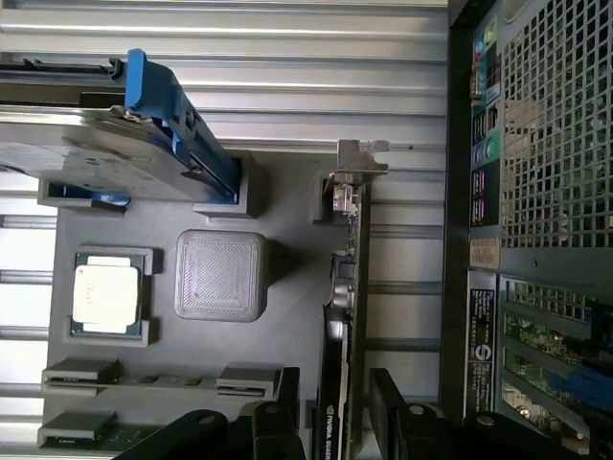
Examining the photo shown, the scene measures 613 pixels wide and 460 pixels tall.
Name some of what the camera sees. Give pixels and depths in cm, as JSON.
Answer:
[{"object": "gray holder", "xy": [286, 341], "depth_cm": 25.7}, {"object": "gpu", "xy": [342, 287], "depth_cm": 19.1}]

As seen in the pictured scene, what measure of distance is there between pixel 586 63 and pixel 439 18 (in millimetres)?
153

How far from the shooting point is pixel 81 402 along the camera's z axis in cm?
25.5

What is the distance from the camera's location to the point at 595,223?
0.136 meters

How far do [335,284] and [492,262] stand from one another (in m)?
0.092

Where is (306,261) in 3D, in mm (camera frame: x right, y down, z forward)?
(1, 18, 259)

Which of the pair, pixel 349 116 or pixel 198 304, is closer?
pixel 198 304

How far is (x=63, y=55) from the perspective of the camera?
0.274m

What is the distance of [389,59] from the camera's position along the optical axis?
0.878 feet

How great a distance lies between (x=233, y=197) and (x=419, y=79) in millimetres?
157

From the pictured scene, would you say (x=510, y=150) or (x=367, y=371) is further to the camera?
(x=367, y=371)

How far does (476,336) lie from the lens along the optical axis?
0.790 ft

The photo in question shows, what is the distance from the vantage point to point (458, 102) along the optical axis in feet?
0.809

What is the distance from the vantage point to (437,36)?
0.267 m

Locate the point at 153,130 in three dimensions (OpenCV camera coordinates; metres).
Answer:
(-0.051, -0.035, 0.125)

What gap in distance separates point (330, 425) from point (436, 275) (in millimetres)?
128

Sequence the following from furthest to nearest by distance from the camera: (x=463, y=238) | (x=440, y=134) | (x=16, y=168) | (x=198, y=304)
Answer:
(x=440, y=134) → (x=463, y=238) → (x=16, y=168) → (x=198, y=304)

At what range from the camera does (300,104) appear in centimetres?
26.8
